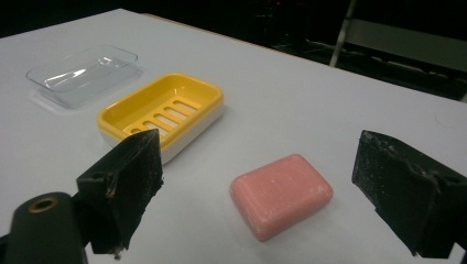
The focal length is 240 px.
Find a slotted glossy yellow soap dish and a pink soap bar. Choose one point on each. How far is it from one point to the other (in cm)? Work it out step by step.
Slotted glossy yellow soap dish: at (175, 106), depth ~ 31.0 cm
Pink soap bar: at (281, 193), depth ~ 19.6 cm
Gap across the image ~ 14.1 cm
Depth gap = 31.0 - 19.6 = 11.4 cm
Distance = sqrt(gap across the image**2 + depth gap**2) = sqrt(14.1**2 + 11.4**2) = 18.1 cm
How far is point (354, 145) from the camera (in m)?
0.285
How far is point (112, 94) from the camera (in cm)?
34.6
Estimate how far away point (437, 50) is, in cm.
138.7
